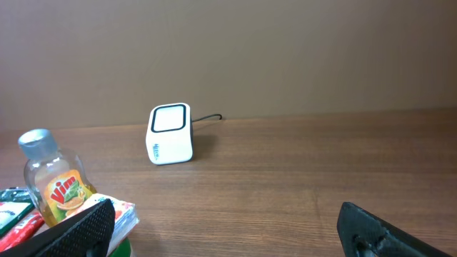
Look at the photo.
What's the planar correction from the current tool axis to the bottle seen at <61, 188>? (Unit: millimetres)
Move 200 millimetres to the left and 111 millimetres down.

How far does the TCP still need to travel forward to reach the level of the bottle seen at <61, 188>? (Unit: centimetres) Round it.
It's 15 centimetres.

